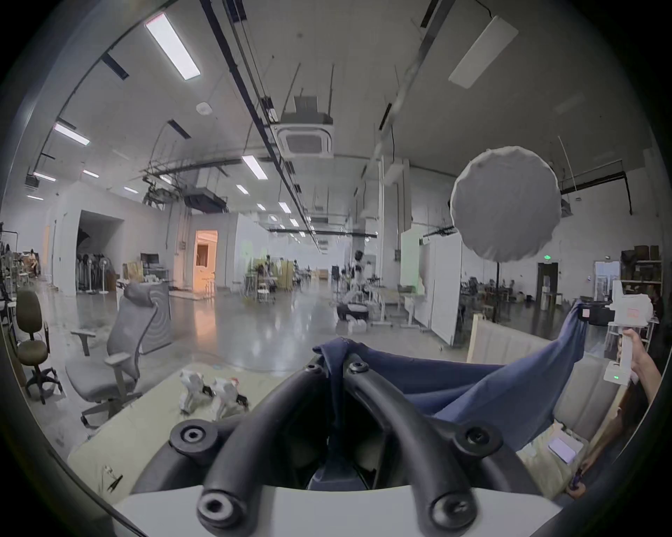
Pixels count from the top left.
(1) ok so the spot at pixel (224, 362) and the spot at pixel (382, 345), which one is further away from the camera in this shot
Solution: the spot at pixel (382, 345)
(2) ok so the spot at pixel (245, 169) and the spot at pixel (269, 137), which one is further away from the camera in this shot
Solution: the spot at pixel (245, 169)
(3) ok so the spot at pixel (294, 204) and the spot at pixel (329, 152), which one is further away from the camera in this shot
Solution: the spot at pixel (294, 204)
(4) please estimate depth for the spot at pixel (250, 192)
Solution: roughly 24 ft
